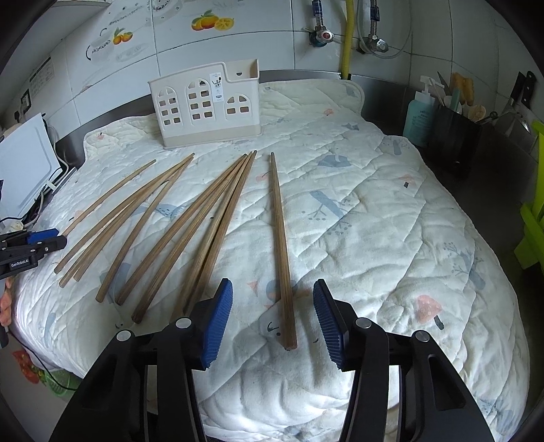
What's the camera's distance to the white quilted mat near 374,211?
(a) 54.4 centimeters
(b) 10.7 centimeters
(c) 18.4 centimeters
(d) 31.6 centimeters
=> c
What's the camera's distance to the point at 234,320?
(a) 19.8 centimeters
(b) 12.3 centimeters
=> b
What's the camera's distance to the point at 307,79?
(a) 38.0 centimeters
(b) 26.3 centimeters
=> a
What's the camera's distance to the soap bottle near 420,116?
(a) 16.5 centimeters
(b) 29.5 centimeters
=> b
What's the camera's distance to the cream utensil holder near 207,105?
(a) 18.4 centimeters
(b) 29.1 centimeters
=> b
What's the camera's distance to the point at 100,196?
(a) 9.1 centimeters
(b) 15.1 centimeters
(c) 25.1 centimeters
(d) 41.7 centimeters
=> c
